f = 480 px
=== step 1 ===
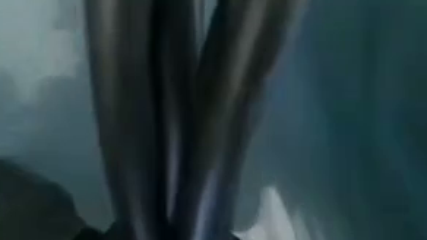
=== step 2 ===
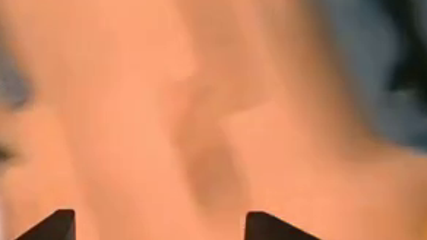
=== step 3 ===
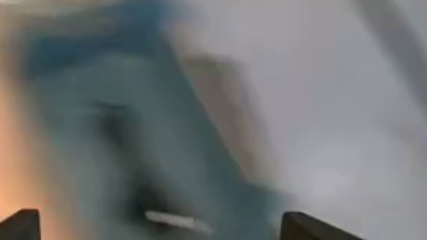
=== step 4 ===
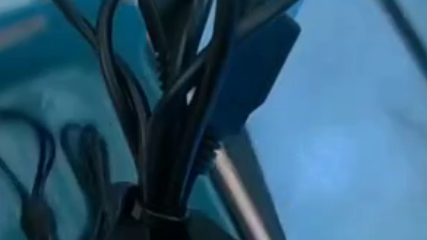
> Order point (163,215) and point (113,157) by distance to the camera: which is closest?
Point (163,215)
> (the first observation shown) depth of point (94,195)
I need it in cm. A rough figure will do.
10 cm
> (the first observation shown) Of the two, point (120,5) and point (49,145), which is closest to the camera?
Point (120,5)
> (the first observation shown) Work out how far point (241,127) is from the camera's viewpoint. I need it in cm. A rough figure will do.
7 cm
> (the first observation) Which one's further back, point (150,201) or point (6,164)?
Point (6,164)
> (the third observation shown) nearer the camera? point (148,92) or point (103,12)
Point (103,12)
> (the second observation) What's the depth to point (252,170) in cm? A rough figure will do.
42 cm
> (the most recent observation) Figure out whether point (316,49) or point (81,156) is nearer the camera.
Point (81,156)
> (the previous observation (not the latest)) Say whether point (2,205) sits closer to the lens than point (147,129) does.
Yes
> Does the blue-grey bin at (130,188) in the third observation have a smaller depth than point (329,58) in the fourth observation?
Yes
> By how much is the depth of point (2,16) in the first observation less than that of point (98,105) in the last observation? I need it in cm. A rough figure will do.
22 cm
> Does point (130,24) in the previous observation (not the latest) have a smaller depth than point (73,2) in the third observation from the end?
Yes
